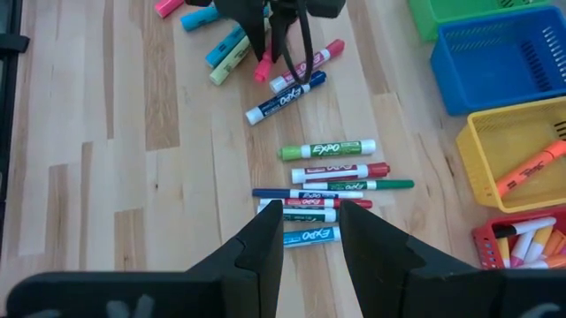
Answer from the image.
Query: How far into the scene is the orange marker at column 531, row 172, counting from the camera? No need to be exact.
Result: 13 in
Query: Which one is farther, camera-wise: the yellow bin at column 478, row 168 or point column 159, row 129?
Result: point column 159, row 129
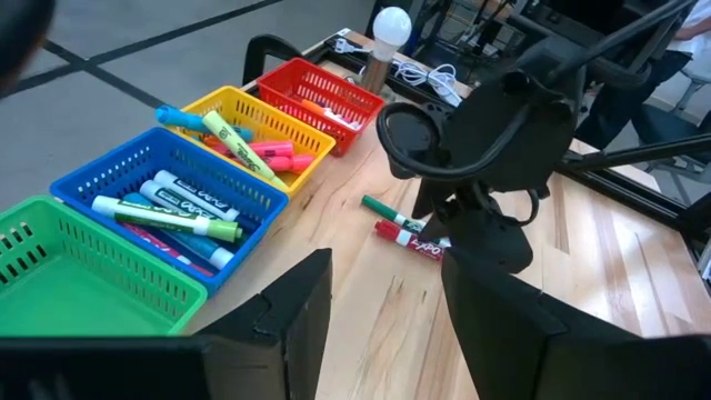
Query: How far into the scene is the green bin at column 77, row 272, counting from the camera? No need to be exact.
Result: 11 in
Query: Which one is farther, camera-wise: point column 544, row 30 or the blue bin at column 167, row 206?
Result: the blue bin at column 167, row 206
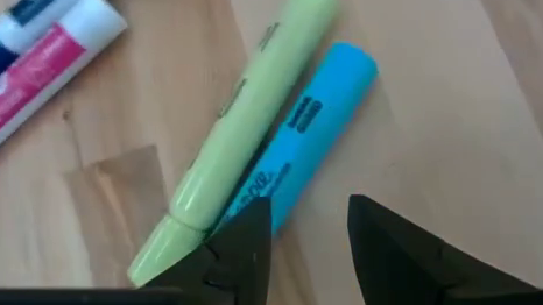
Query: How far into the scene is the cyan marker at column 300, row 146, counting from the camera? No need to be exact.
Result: 5 in
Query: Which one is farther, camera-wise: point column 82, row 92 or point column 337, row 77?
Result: point column 82, row 92
